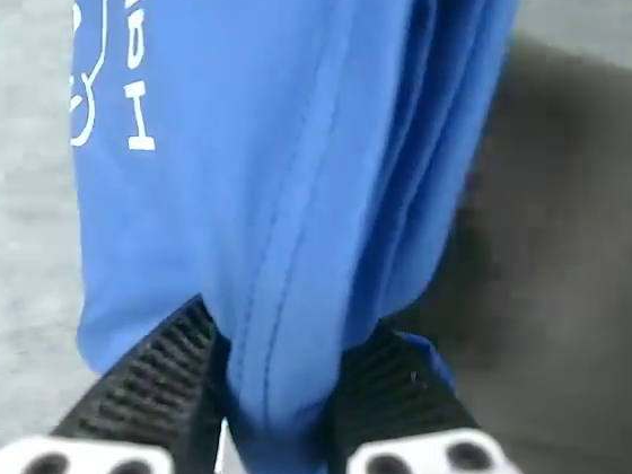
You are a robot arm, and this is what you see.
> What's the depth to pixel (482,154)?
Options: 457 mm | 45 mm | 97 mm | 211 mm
211 mm
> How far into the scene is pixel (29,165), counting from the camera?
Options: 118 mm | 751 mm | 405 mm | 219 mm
219 mm
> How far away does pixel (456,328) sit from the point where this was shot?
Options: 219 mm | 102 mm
219 mm
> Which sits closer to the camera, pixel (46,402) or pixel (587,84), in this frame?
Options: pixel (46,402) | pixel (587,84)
pixel (587,84)
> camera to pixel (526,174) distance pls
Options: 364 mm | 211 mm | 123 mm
211 mm
